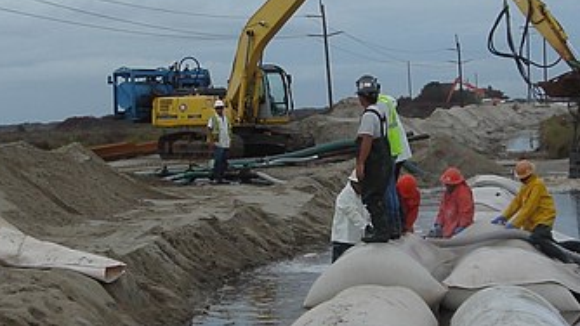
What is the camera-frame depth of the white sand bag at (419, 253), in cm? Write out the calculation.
Opposite edges: (399, 238), (442, 272)
Real span across the line of sight ≈ 37.6 cm
Apparent span = sqrt((442 - 399)^2 + (272 - 238)^2) = 55 px
Focal length ≈ 1330 px
Distance from the camera = focal length * real span / apparent span = 1330 * 37.6 / 55 = 909.2 cm
